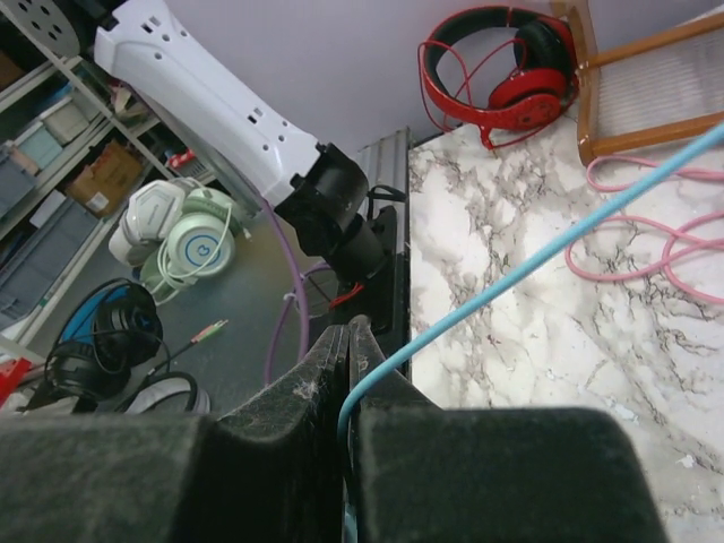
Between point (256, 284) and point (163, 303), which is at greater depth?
Point (163, 303)

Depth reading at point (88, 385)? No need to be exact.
0.59m

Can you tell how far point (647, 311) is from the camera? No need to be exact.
0.32m

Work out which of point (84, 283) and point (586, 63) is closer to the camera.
Point (586, 63)

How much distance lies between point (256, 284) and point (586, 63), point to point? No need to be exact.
0.49m

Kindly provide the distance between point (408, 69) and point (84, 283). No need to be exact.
1.74m

